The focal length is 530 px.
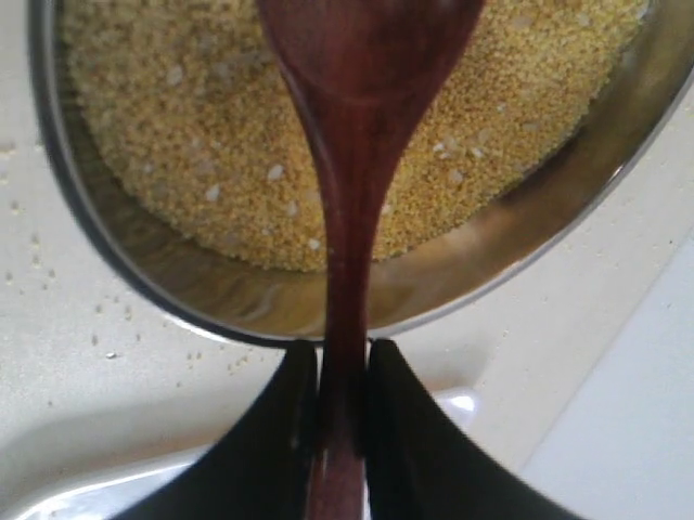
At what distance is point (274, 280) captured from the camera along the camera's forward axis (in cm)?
13.2

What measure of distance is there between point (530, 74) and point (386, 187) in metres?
0.06

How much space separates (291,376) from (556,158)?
9.8cm

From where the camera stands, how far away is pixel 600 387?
0.42 metres

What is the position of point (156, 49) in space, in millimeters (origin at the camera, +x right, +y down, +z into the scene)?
(-31, -31, 89)

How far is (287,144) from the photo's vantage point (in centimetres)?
11.7

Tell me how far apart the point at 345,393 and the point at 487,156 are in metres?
0.08

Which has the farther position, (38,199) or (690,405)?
(690,405)

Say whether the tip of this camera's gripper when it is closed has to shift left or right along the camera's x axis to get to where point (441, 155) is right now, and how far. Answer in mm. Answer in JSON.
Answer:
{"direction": "right", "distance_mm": 26}

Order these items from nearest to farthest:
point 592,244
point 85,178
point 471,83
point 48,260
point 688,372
point 85,178 < point 471,83 < point 48,260 < point 592,244 < point 688,372

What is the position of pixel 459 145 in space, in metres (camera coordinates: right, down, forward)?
(0.030, -0.024, 0.141)

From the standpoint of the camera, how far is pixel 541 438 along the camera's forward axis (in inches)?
18.73

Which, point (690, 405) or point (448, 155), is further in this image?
point (690, 405)

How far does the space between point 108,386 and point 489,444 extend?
0.32 m

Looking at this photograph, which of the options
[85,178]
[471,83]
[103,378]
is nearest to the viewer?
[85,178]

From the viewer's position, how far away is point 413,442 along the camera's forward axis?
0.255 ft

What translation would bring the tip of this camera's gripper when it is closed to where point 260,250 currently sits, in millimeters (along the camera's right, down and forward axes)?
(-20, -29, 8)

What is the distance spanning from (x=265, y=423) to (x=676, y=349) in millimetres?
371

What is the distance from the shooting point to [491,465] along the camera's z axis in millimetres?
73

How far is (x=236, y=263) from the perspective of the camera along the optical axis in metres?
0.13

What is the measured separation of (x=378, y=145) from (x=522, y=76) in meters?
0.06

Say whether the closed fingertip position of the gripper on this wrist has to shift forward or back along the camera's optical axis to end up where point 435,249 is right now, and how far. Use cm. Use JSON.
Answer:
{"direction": "forward", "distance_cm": 3.2}

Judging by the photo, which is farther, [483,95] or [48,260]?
[48,260]

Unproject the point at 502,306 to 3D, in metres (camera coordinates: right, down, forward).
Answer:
(0.087, 0.038, 0.296)

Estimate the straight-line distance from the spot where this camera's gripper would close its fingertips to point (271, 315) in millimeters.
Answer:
22

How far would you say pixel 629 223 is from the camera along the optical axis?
0.988 feet

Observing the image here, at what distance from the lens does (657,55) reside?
12.9cm
